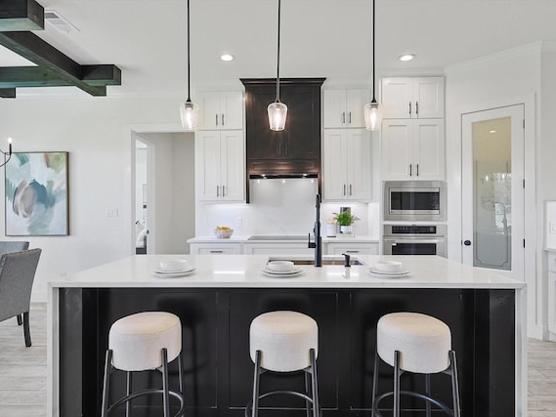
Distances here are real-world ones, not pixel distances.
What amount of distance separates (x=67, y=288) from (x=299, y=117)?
127 inches

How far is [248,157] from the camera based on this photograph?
15.0ft

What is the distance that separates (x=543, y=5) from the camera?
2.89 m

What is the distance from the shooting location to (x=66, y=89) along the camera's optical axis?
481cm

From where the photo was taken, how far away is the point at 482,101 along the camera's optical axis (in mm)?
3919

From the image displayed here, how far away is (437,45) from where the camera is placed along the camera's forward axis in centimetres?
359

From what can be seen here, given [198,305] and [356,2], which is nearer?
[198,305]

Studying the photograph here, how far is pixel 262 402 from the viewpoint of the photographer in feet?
7.32

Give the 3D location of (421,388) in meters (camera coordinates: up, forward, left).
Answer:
(-1.06, 2.21, -0.85)

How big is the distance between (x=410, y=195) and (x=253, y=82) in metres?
2.30

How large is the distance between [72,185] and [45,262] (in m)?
1.09

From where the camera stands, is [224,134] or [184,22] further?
[224,134]

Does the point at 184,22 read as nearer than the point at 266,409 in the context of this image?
No

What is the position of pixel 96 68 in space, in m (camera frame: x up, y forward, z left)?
(1.53, 4.08, 1.98)

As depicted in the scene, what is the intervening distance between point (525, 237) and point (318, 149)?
2.34 meters

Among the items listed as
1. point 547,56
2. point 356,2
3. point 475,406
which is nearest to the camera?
point 475,406

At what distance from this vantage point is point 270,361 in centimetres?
180

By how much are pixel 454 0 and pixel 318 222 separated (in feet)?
6.61

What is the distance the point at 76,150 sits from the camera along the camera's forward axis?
16.4ft

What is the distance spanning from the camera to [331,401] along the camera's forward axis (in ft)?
7.19

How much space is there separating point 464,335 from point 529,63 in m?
2.91

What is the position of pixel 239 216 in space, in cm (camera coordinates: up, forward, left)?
(-10, 500, 51)

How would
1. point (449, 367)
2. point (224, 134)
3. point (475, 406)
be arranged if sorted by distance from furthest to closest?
point (224, 134) → point (475, 406) → point (449, 367)
